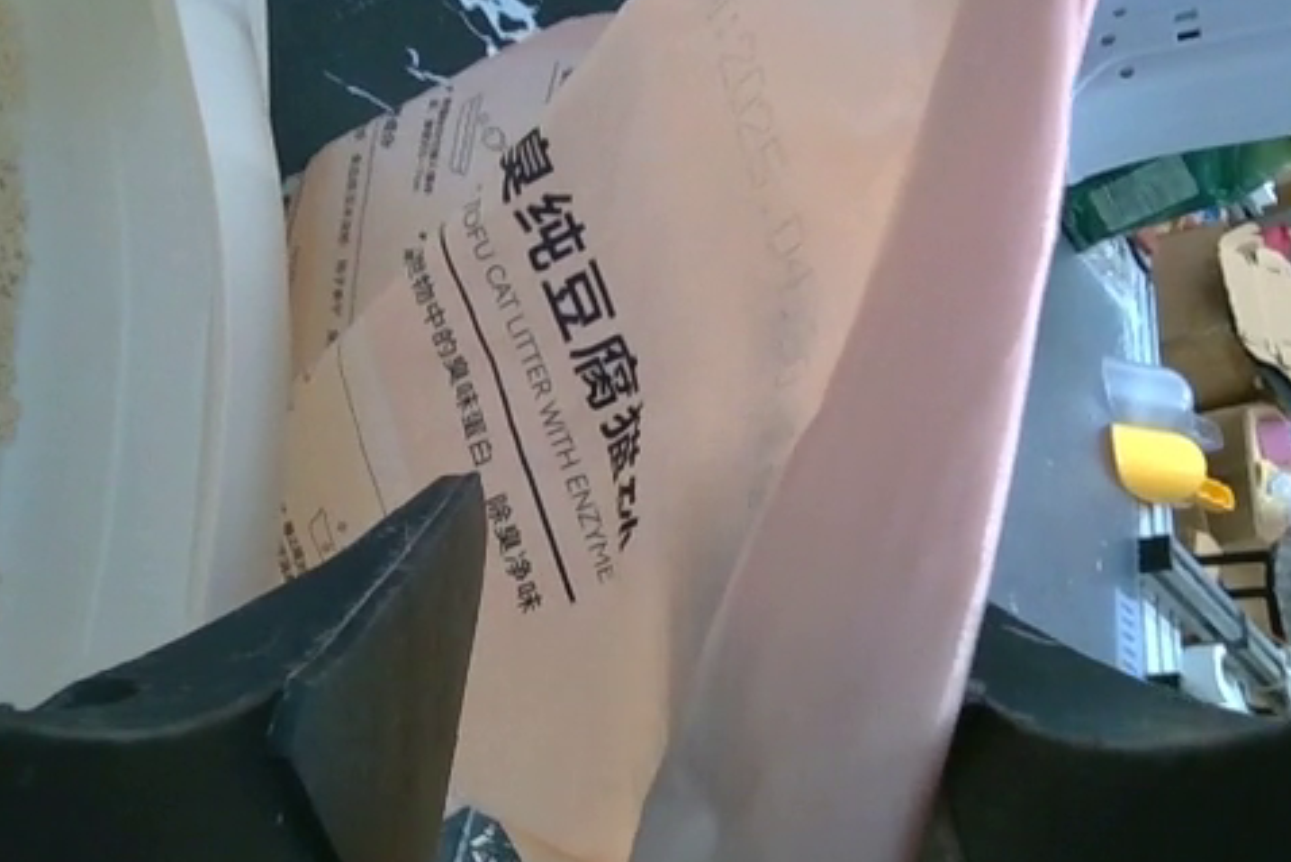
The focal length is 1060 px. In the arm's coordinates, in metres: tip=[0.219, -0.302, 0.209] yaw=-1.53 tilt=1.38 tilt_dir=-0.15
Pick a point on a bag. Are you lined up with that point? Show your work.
Bag: at (703, 336)
Where the gripper would land, going straight down: (129, 652)
Offset right in the image ≈ 0.002 m
Offset up in the image ≈ 0.023 m
Image right, in the arm's axes = (cos(yaw), sin(yaw)) = (cos(-1.53), sin(-1.53)) = (0.041, -0.999)
Image up, in the arm's axes = (-sin(yaw), cos(yaw)) = (0.999, 0.041)
Move = offset right · image right + offset up · image up = 0.002 · (0.041, -0.999) + 0.023 · (0.999, 0.041) = (0.023, -0.001) m
Goal = tip + move = (0.219, -0.302) + (0.023, -0.001) = (0.242, -0.303) m
Length of the move = √(0.023² + (-0.001)²) = 0.023 m
Lined up (within 0.02 m)? 0.023 ≥ 0.02, so no
